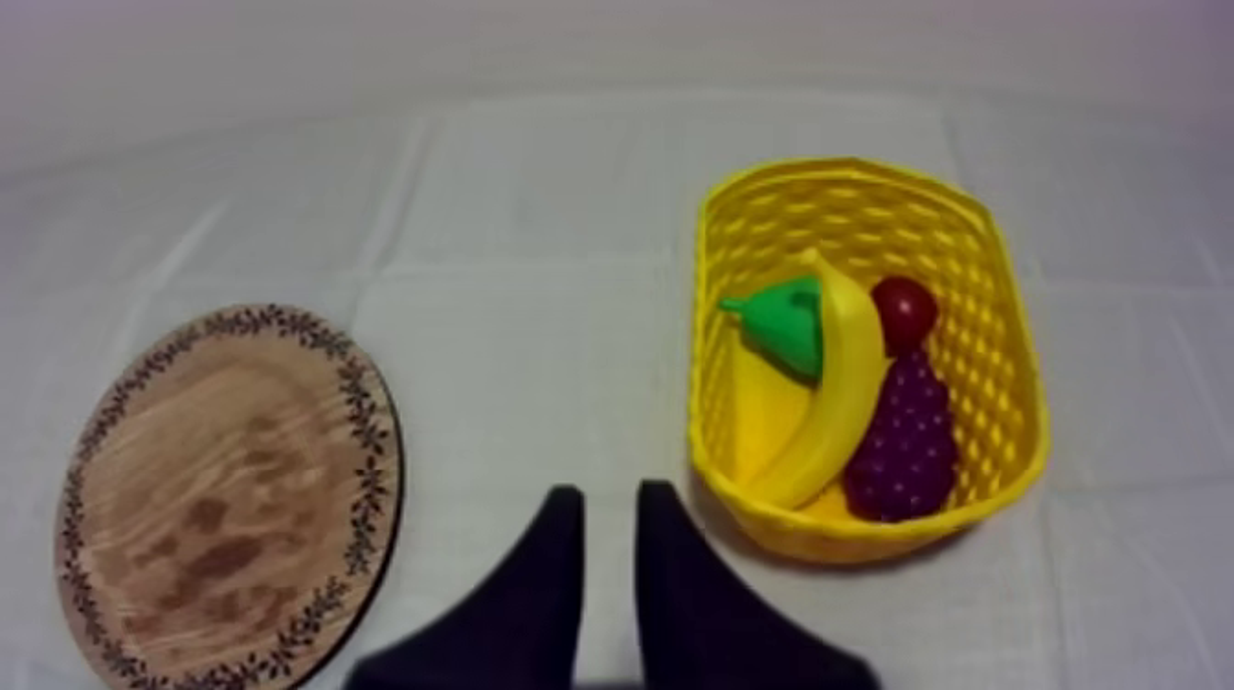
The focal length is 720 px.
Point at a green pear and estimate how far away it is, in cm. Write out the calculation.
Location: (788, 327)
Opposite edges: (767, 287), (792, 375)
Size in pixels = sqrt((792 - 767)**2 + (375 - 287)**2) = 91 px
Real size ~ 5.5 cm
Depth = focal length * real size / size in pixels = 720 * 5.5 / 91 = 43.5 cm
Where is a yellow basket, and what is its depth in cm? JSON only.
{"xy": [992, 276], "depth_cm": 36.9}
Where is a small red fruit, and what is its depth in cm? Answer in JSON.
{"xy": [906, 309], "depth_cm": 40.9}
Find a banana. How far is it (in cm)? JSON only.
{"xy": [838, 395], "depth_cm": 35.9}
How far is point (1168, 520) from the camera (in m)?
0.359
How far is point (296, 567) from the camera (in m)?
0.385
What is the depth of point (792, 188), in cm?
40.1
